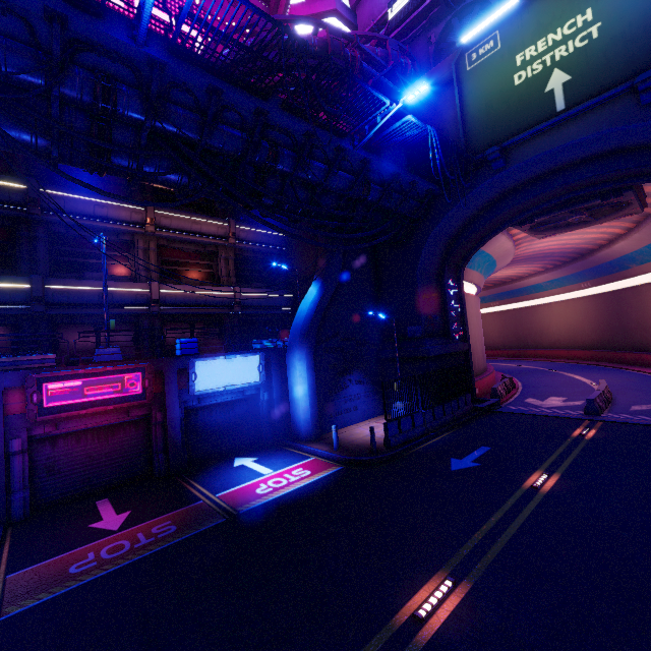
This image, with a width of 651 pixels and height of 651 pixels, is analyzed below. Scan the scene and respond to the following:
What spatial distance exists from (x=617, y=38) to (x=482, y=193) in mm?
6613

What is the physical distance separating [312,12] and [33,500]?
3303cm

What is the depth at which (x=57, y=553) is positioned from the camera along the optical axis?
851 centimetres

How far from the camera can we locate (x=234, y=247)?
75.7 ft

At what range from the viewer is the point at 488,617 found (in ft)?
17.9

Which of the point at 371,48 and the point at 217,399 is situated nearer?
the point at 217,399

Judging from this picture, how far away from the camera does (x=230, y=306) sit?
2192 centimetres

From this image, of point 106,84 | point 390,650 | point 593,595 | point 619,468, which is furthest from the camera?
point 619,468

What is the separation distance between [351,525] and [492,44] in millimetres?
20247

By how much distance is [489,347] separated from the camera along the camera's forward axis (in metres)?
55.6

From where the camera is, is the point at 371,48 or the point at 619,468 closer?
the point at 619,468

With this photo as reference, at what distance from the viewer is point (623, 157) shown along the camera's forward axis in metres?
14.0

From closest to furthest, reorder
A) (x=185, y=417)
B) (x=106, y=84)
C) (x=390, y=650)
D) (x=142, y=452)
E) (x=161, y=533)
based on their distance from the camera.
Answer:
1. (x=390, y=650)
2. (x=106, y=84)
3. (x=161, y=533)
4. (x=142, y=452)
5. (x=185, y=417)

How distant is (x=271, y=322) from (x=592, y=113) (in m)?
20.6

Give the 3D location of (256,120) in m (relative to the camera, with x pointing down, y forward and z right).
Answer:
(-6.77, 10.76, -2.27)

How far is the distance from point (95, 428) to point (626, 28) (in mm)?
24295

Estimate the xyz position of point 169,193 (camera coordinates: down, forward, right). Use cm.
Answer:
(-844, 2084, -1000)

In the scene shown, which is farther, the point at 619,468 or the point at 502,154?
the point at 502,154

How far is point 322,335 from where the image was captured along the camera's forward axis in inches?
688

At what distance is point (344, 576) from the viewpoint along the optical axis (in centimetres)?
675

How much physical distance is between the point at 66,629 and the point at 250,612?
3427 mm

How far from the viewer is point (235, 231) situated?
2212cm

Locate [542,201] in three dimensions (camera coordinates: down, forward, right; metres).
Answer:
(-6.82, 17.97, 11.99)
